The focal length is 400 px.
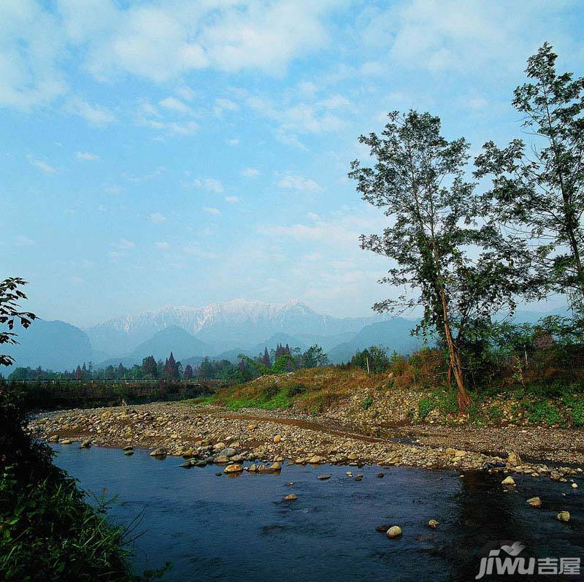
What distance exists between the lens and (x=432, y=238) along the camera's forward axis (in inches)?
794

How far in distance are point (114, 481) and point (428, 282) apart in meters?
16.2

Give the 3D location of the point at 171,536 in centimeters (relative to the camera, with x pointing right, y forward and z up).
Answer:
(-261, 866, -533)

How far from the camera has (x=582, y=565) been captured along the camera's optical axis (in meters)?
6.50

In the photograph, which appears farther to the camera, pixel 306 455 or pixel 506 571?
pixel 306 455

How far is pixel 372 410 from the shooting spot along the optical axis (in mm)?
23812

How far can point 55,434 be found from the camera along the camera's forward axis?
2386 cm

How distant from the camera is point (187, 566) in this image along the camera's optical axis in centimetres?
727

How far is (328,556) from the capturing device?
7398mm

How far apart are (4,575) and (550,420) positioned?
752 inches

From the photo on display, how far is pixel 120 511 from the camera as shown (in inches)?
408

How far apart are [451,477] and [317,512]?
4615 mm

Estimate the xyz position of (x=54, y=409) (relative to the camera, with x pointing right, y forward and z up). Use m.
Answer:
(-25.25, 42.34, -12.57)

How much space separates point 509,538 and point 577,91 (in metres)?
17.0

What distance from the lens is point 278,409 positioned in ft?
101

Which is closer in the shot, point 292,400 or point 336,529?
point 336,529

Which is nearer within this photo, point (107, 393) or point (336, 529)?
point (336, 529)

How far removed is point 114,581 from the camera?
513 centimetres

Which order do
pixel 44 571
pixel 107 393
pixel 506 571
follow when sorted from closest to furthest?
pixel 44 571 < pixel 506 571 < pixel 107 393

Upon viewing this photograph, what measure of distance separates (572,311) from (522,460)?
276 inches

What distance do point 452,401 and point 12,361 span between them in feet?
65.2

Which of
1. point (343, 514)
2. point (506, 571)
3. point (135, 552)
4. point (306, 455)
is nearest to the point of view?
point (506, 571)

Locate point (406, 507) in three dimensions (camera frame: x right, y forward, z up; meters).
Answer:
(2.77, 9.59, -5.22)
